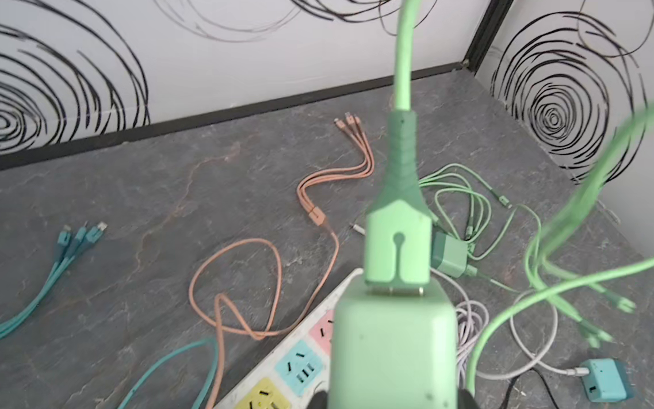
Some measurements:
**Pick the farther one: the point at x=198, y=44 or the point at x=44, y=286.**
The point at x=198, y=44 is deeper.

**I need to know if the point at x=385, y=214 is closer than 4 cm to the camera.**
No.

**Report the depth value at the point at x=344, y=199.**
The camera is 52.3 cm from the point at x=344, y=199.

